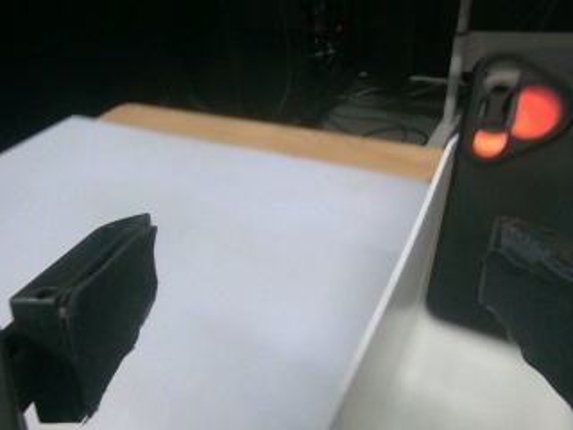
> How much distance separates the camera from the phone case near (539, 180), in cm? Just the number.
21.7
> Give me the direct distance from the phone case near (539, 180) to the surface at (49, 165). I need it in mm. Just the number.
519
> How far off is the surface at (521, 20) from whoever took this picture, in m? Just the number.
1.417
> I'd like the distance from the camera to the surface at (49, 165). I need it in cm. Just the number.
48.5
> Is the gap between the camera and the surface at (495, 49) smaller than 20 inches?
No
